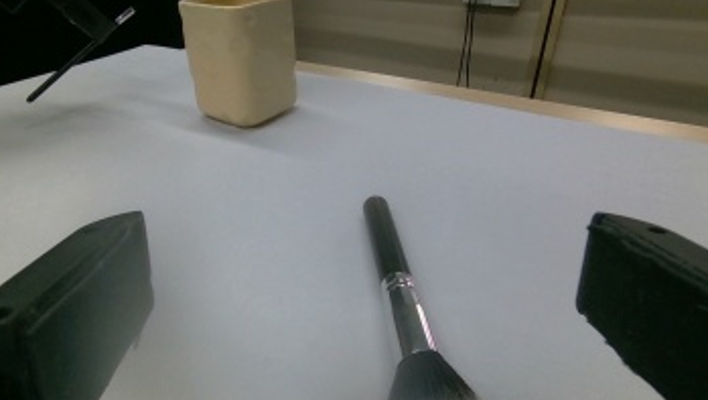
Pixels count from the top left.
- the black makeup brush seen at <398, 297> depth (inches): 8.3
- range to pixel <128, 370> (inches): 7.5
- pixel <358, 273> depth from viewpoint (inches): 9.7
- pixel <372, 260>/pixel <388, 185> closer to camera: pixel <372, 260>
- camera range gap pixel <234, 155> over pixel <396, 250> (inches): 5.0
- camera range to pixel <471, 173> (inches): 13.4
